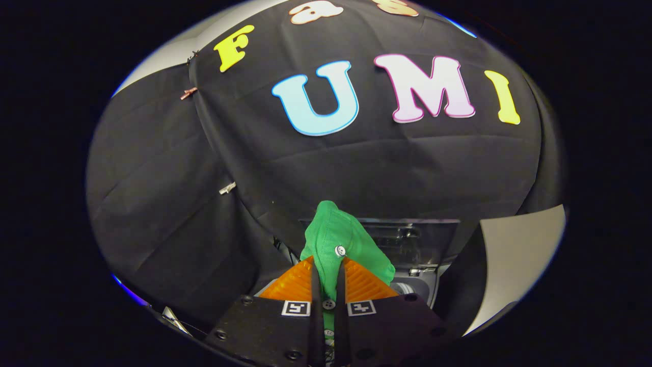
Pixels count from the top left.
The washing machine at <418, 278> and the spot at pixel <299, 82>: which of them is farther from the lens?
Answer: the spot at pixel <299, 82>
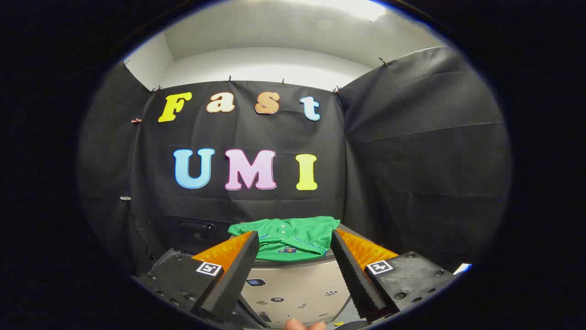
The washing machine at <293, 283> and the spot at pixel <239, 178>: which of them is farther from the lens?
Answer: the spot at pixel <239, 178>
